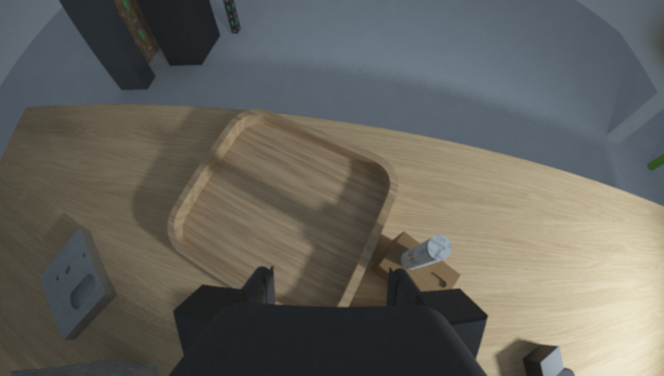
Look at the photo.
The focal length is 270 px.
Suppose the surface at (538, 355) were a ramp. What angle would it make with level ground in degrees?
90

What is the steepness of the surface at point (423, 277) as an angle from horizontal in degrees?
0

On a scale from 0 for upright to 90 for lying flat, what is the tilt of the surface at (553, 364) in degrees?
90

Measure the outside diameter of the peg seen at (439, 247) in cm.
1.9

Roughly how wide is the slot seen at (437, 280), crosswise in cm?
0.7

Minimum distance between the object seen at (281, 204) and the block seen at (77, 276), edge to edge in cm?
12.2

